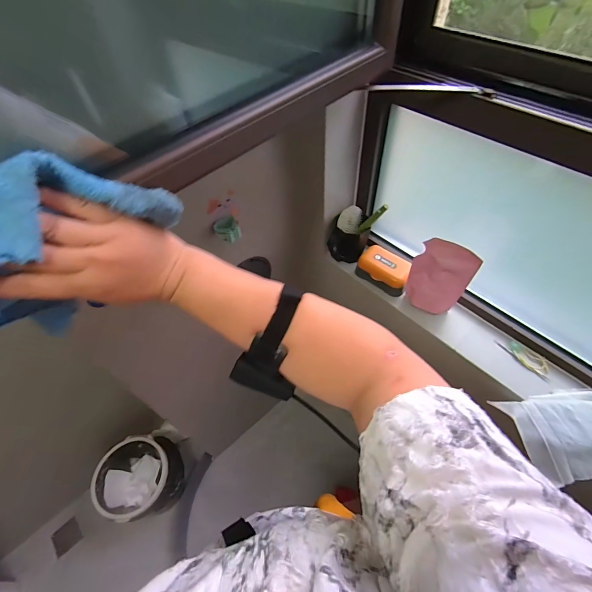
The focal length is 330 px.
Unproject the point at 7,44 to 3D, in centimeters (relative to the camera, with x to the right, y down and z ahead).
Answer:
(-79.7, -69.5, 91.6)

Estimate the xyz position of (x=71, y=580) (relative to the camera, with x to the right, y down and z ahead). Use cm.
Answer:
(-79.1, 100.0, 116.6)

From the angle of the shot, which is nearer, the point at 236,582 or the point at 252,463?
the point at 236,582

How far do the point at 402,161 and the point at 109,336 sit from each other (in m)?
1.40

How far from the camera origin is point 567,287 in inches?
38.13

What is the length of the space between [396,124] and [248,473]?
60.75 inches

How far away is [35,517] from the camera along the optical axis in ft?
3.96

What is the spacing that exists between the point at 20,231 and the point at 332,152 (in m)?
0.53

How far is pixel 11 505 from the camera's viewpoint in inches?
45.47

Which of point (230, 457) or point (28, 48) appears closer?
point (28, 48)

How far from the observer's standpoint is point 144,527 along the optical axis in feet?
3.97

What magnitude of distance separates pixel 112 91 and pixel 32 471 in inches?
51.97

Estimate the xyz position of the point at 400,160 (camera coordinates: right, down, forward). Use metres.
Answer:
(0.438, -0.569, 1.391)

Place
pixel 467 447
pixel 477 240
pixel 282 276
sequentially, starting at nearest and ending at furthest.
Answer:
pixel 467 447 < pixel 282 276 < pixel 477 240

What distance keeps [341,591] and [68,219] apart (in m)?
0.32

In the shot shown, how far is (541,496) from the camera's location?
18.0cm

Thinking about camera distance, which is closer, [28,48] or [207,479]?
[28,48]

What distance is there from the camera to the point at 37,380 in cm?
118.3

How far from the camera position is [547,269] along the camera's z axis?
3.361ft

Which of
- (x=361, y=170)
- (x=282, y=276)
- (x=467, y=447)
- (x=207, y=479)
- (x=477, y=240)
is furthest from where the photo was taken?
(x=207, y=479)

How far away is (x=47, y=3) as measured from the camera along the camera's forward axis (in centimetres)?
93.5

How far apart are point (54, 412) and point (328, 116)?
1383mm

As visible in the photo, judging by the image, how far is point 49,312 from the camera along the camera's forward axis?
1.068ft
